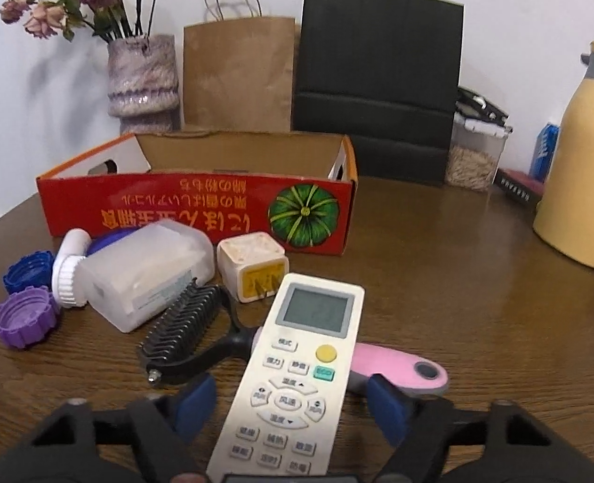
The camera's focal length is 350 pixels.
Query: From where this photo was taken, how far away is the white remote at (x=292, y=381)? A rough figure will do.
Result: 15 cm
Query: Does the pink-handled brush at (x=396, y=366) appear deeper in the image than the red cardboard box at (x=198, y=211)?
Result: No
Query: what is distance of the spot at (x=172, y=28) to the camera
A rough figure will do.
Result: 57 cm
